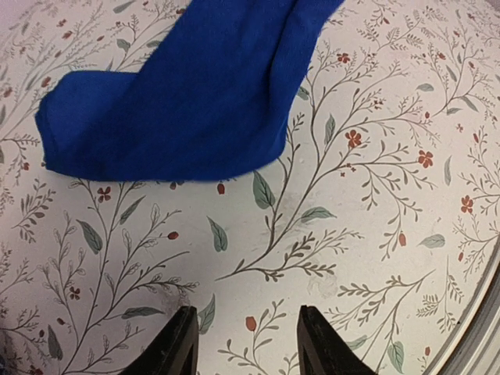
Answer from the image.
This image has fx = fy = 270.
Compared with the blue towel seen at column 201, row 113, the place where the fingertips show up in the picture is lower.
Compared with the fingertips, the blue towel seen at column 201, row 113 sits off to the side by 4 centimeters to the left.
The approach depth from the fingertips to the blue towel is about 15 centimeters.
